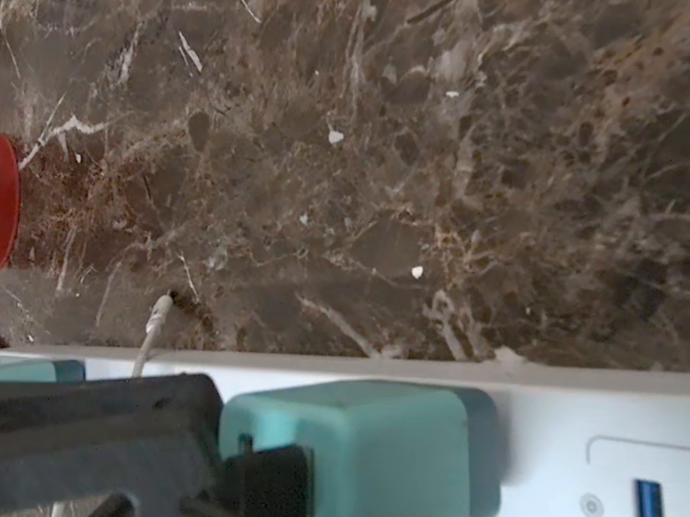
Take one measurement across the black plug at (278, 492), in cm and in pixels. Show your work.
True size ≈ 1.6 cm
Edges: (218, 494), (313, 491)
Apparent size = √((313 - 218)² + (494 - 491)²) = 95 px
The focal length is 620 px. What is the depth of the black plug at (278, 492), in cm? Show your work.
Distance from the camera = focal length · true size / apparent size = 620 · 1.6 / 95 = 10.4 cm
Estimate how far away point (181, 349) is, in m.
0.281
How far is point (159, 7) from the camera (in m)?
0.300
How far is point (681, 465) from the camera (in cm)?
11.3
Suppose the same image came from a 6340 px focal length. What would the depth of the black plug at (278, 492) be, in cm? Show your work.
Distance from the camera = focal length · true size / apparent size = 6340 · 1.6 / 95 = 106.8 cm
